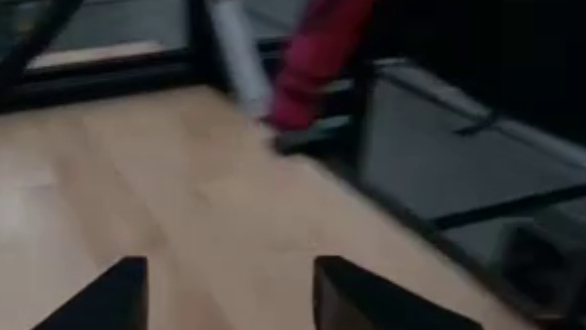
Weighing point x=554, y=184 against point x=204, y=25 for camera distance, the nearer is point x=204, y=25.
Weighing point x=478, y=232 against point x=444, y=284 for camera distance, the nearer is point x=444, y=284.
Weighing point x=560, y=137 against point x=184, y=270 for camera distance, the nearer is point x=184, y=270.
The distance from the camera to point x=476, y=272 is 410 mm.
The straight-line distance between point x=204, y=25 and point x=478, y=232 is 1596 mm.
The distance from point x=560, y=137 to point x=554, y=184 is 382 mm.
